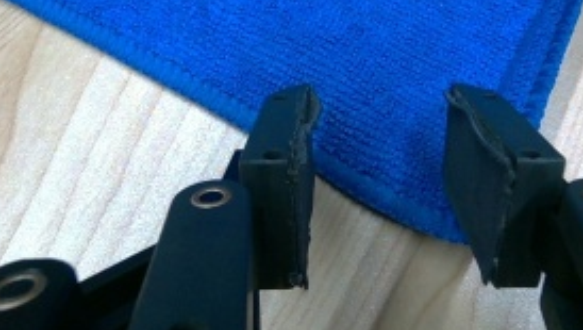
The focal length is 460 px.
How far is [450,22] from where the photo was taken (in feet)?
0.36

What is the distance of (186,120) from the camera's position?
121 millimetres

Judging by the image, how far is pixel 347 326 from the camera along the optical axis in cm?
9.9

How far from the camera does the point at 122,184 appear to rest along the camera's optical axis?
117mm

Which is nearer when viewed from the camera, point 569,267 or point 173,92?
point 569,267

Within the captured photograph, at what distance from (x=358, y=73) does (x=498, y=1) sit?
0.05 m

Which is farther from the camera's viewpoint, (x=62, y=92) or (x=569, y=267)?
(x=62, y=92)

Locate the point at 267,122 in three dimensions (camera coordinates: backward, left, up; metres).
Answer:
(-0.085, 0.004, 0.008)

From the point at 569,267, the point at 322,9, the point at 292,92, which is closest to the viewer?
the point at 569,267

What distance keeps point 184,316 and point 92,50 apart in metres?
0.10

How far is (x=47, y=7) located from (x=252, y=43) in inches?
2.42

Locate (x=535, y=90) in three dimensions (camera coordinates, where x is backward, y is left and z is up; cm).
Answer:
(-10.4, -5.8, 1.8)

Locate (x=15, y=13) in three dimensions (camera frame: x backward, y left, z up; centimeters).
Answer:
(-13.9, 7.8, 4.3)

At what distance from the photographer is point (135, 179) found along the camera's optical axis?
0.384 ft

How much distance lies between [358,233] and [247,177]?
40mm

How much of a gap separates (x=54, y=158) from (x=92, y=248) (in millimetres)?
26

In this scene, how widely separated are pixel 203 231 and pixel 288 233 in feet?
0.05

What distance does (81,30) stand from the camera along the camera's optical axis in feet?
0.44

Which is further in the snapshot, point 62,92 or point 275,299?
point 62,92

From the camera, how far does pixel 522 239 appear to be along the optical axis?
0.240 ft

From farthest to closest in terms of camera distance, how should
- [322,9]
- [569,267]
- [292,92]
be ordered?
[322,9], [292,92], [569,267]

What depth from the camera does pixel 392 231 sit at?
0.343 ft

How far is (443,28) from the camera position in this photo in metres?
0.11
